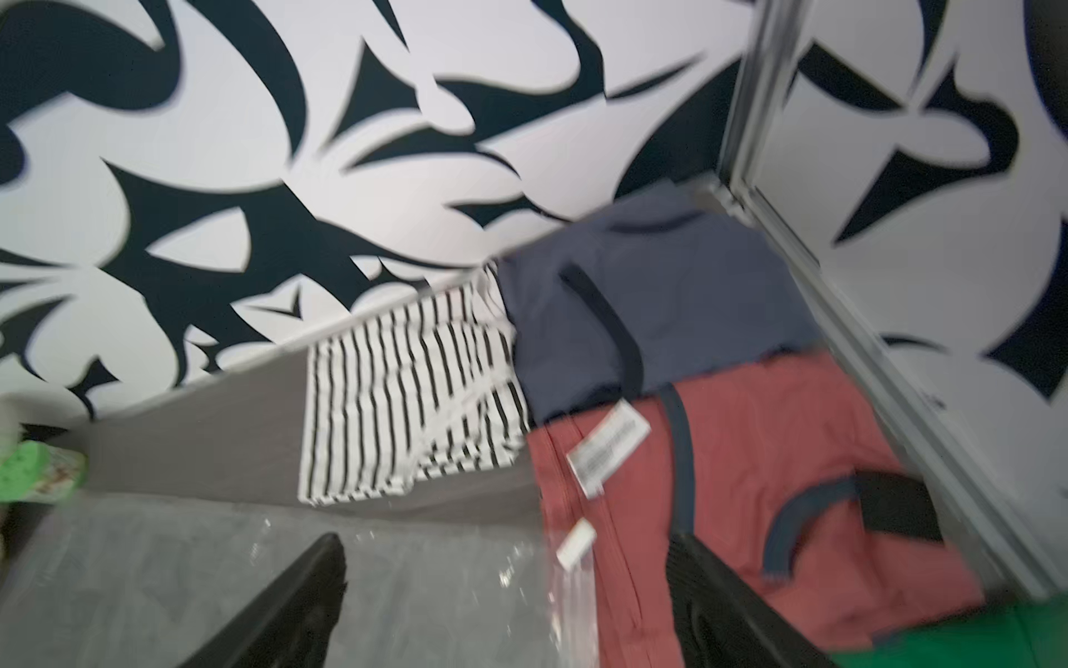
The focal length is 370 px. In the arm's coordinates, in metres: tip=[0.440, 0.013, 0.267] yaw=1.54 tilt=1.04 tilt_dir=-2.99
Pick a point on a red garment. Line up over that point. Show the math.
Red garment: pixel (751, 491)
Where the gripper would land: (614, 571)
Offset right in the picture ≈ 0.108 m
Offset up in the picture ≈ 0.047 m
Picture right, in the arm's axes = (cos(yaw), sin(yaw)) = (cos(1.54), sin(1.54)) = (0.031, 1.000)
Picture up, in the arm's axes = (-sin(yaw), cos(yaw)) = (-1.000, 0.031)
Move = offset right × picture right + offset up × picture up = 0.108 × (0.031, 1.000) + 0.047 × (-1.000, 0.031) = (-0.044, 0.109) m
New position = tip + move = (0.440, 0.013) + (-0.044, 0.109) = (0.396, 0.122) m
Length of the move = √((-0.044)² + 0.109²) = 0.118 m
Lined up to begin with (within 0.02 m)? 0.118 ≥ 0.02, so no
